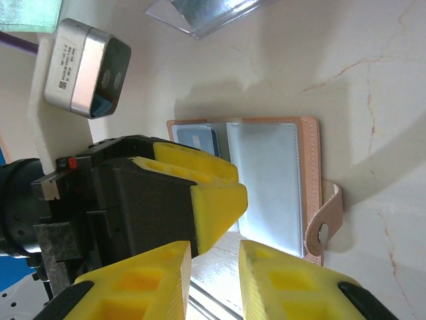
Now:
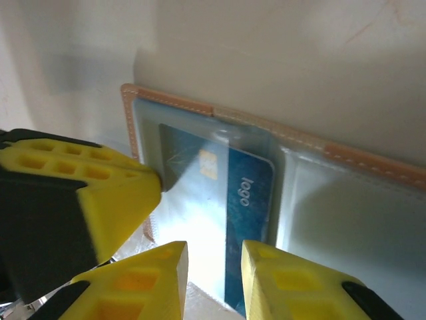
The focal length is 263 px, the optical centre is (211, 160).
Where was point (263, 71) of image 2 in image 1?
[222, 98]
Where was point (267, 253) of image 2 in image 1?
on the gripper
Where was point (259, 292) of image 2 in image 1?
on the gripper
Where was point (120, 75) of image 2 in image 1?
[166, 115]
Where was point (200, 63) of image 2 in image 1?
[200, 101]
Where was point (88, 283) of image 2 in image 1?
on the gripper
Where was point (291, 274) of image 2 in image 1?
on the gripper
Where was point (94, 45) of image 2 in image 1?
[154, 103]
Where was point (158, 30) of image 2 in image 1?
[183, 90]
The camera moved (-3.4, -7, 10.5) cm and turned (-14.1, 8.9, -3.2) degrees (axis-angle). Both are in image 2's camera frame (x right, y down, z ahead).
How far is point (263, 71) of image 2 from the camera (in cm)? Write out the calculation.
In image 1: (222, 98)
Lens distortion: small
Without the rotation = (222, 98) rotated by (14.1, -8.9, 3.2) degrees = (186, 23)
Disparity in x = 186 - 263 = -77 px
Pixels from centre = 186 - 211 = -25 px
Depth = (focal length * move right - pixels from centre * move ahead) / disparity = (263 * (-3.4) - (-25) * 10.5) / (-77) = (-894.2 - (-262.5)) / (-77) = -631.7 / (-77) = 8.2 cm
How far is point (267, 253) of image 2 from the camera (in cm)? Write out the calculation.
In image 1: it moves with the camera, so can't triangulate
Depth ~ 8.0 cm
